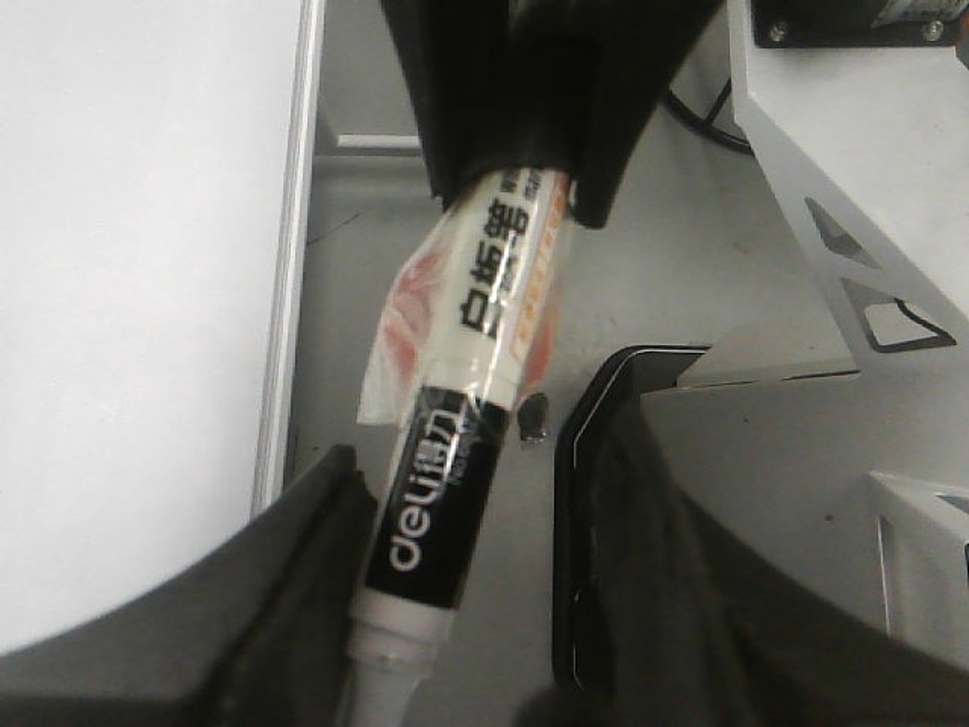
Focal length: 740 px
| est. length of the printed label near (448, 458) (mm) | 29 |
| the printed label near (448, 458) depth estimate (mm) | 105 |
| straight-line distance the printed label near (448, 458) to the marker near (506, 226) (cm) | 3.7 |
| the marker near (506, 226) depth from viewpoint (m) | 0.115 |
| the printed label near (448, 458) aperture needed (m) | 0.013 |
